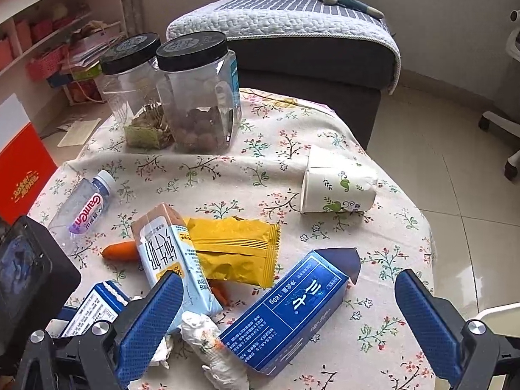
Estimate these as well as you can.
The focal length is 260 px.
Would sliding the yellow wrapper rightward in the image start closing the horizontal gap to the paper cup?
yes
Rotate this image 180 degrees: would the yellow wrapper then appear lower than the paper cup?
no
Tap the yellow wrapper on its right side, camera view. Does the yellow wrapper end up farther or closer, relative to the paper cup?
farther
With y growing downward, would a filter keeping objects whose y is smaller than the y of the paper cup keep the yellow wrapper?
no
